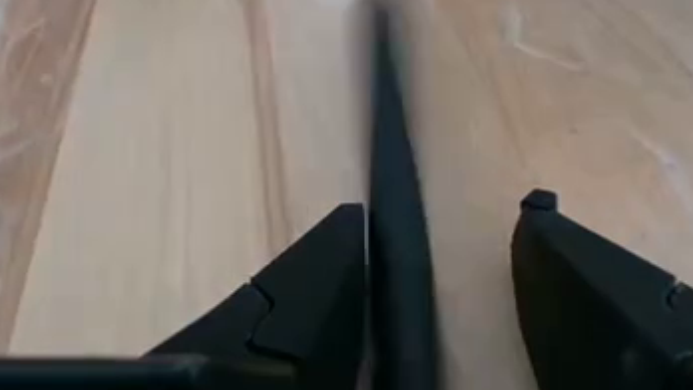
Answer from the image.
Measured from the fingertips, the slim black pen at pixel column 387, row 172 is 2 centimetres away.
